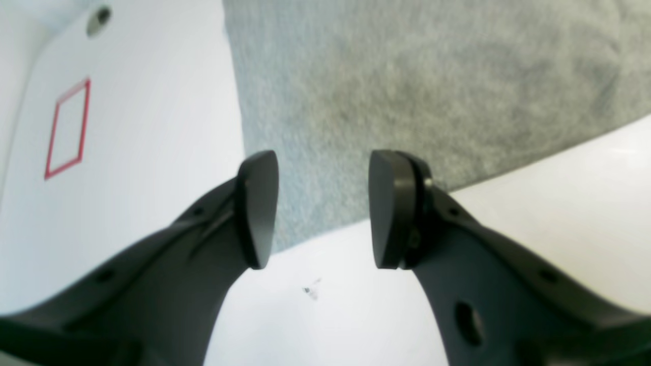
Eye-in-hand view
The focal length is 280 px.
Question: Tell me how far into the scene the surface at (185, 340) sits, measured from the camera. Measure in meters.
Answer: 0.069

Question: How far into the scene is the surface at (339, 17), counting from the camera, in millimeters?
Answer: 287

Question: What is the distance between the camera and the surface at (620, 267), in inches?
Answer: 5.9

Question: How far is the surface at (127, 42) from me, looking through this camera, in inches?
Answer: 17.5

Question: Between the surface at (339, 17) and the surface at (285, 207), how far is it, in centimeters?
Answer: 20.6

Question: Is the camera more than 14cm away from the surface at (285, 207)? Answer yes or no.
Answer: Yes

